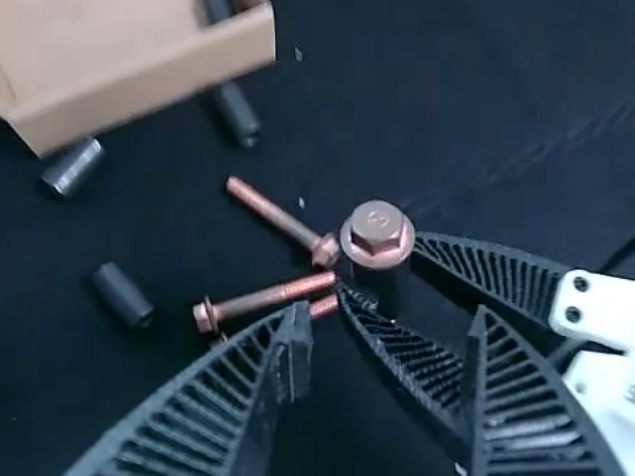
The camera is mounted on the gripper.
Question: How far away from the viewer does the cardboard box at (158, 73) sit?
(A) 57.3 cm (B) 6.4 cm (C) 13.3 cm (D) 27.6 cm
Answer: D

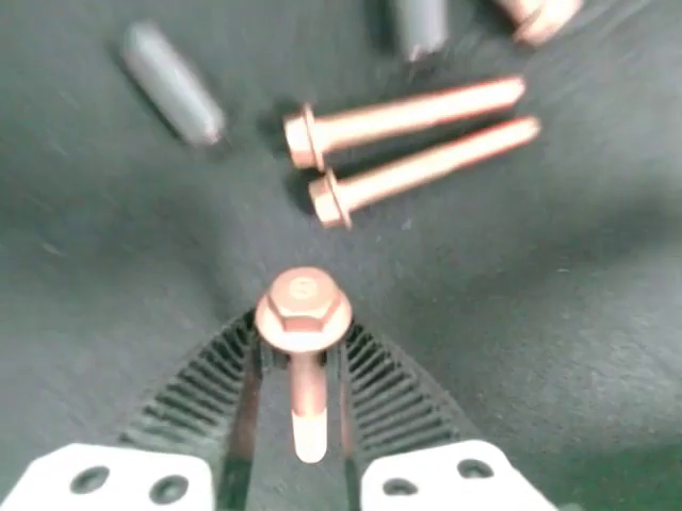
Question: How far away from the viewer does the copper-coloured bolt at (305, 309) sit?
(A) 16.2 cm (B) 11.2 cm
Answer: B

